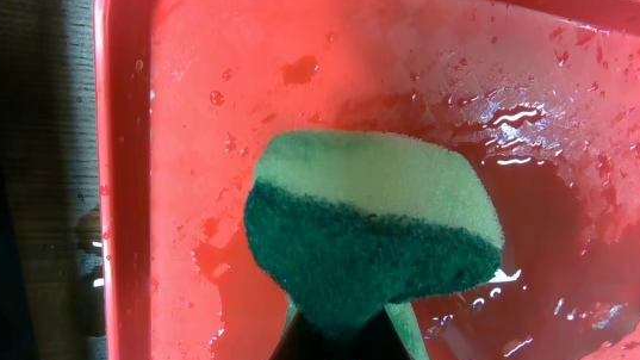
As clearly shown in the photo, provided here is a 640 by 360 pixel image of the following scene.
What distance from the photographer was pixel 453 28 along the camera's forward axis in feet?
0.50

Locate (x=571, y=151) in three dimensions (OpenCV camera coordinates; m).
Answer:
(0.130, -0.014, 0.190)

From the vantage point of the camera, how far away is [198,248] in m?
0.17

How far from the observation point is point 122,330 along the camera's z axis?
164mm

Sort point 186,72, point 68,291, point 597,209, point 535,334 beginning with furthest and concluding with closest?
point 535,334
point 597,209
point 68,291
point 186,72

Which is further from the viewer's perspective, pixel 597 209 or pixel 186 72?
pixel 597 209

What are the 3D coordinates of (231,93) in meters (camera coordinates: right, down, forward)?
(-0.033, -0.032, 0.147)

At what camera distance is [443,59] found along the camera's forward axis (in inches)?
6.21

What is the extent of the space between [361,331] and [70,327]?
15.6 cm

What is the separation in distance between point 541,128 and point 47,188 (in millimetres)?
214

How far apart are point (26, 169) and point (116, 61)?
0.188 feet

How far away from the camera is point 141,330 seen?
17.5 centimetres

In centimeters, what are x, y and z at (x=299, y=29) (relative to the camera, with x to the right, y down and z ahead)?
(-0.7, -5.6, 14.3)

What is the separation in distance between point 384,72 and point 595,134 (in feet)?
0.40

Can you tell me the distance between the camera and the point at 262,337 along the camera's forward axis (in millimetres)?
196

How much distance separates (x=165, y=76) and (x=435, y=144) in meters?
0.11

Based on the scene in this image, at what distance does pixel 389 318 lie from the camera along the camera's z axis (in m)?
0.08

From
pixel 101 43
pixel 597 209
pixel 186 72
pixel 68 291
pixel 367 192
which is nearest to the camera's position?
pixel 367 192

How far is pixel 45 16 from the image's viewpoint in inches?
5.08

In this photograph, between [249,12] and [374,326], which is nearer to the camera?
[374,326]

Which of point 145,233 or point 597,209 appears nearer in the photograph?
point 145,233

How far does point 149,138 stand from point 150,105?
13 mm

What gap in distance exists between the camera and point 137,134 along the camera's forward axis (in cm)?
14.2
